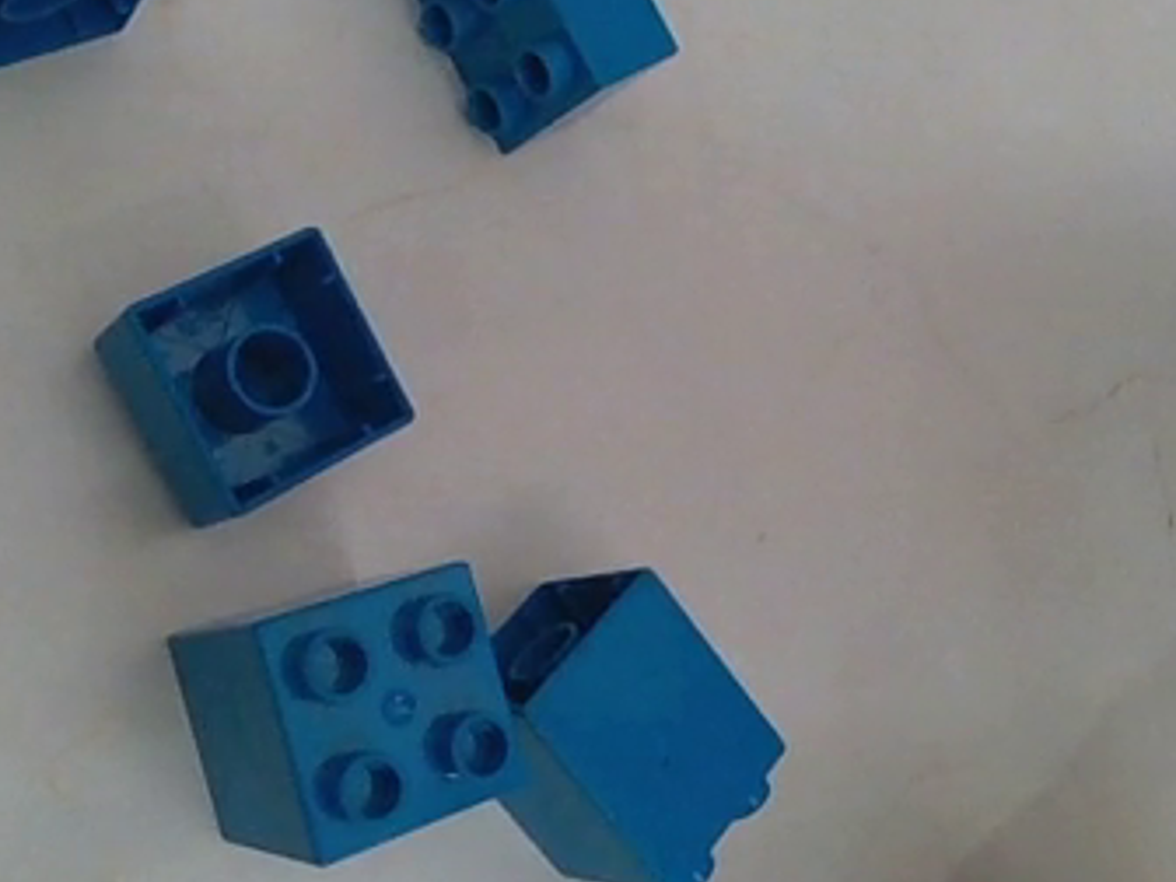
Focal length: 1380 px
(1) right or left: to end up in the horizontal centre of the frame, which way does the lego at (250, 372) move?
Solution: right
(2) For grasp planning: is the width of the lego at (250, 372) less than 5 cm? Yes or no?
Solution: yes
